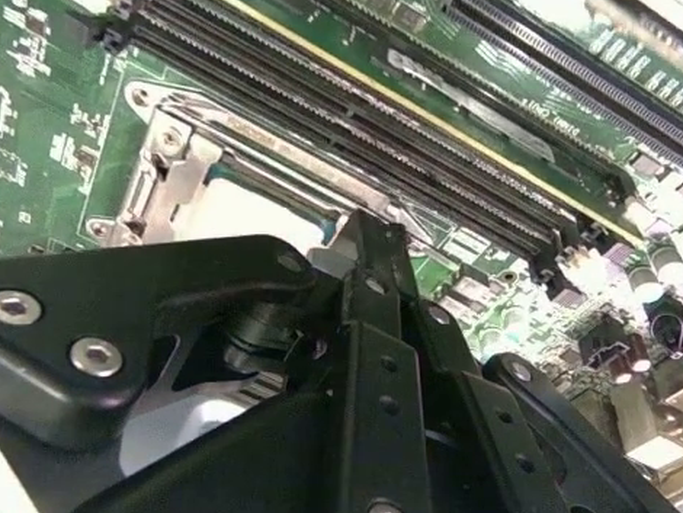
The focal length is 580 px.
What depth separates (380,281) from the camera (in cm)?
13.2

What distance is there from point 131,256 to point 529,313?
5.77 inches

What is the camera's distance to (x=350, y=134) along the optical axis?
0.545 feet

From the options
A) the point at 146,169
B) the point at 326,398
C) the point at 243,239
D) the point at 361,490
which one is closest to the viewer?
the point at 361,490

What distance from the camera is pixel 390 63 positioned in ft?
0.430

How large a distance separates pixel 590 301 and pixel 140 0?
16.4cm

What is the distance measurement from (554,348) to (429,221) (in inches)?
2.82

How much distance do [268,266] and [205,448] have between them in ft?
0.152

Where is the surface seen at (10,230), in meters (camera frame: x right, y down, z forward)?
(-0.121, -0.010, 0.208)

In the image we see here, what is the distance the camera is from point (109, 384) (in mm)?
69

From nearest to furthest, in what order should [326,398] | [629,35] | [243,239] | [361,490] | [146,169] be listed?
[361,490] → [326,398] → [243,239] → [629,35] → [146,169]

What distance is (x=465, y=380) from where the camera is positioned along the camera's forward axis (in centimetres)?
10.1

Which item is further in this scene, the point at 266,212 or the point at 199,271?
the point at 266,212

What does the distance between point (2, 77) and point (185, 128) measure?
58 millimetres

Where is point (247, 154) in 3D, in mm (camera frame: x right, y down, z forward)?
(-28, -30, 172)

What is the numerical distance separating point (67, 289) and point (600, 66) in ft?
0.415

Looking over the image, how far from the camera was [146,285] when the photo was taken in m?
0.089

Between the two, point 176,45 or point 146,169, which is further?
point 146,169

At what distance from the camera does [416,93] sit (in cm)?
12.9

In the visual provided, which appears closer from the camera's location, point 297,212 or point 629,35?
point 629,35

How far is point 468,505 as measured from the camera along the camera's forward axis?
83mm

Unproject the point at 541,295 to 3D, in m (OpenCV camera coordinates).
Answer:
(0.067, 0.013, 0.195)

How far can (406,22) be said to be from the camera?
145 mm
